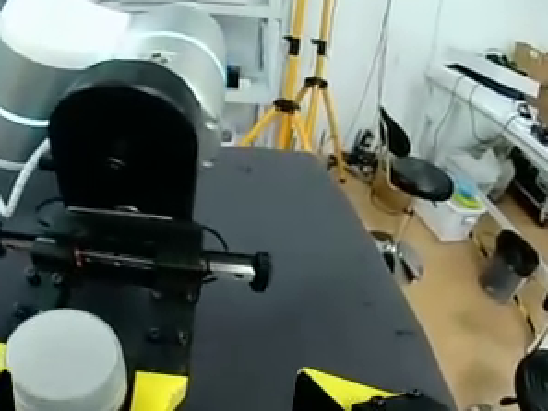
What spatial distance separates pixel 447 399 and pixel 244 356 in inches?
8.59

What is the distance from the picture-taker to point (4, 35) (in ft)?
0.75

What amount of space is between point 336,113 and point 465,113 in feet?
3.23

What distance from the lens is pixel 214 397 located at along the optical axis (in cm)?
29.5

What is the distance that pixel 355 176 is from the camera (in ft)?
8.42

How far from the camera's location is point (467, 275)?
190.2 centimetres

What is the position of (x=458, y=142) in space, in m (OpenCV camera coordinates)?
(1.408, -0.476, 2.659)

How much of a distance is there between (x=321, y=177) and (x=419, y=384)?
15.58 inches

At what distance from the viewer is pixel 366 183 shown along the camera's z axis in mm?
2498

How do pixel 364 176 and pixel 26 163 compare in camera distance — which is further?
pixel 364 176

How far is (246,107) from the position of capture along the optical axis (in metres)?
2.01

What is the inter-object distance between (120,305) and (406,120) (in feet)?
9.03

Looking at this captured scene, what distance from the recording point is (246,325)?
0.37 metres

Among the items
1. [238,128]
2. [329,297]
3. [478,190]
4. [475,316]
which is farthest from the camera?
[478,190]

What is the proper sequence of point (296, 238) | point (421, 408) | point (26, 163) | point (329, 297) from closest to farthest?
point (421, 408) < point (26, 163) < point (329, 297) < point (296, 238)

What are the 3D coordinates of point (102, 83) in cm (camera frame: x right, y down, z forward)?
(-6.3, -4.9, 13.5)

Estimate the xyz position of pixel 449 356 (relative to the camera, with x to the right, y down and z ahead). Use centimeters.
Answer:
(76.5, 57.6, 141.2)

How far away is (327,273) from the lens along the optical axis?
460mm

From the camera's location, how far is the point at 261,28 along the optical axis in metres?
2.00

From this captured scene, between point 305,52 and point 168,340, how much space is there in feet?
7.12

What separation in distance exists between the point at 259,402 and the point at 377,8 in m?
2.42

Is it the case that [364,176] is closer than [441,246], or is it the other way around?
[441,246]

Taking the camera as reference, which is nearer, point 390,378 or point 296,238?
point 390,378
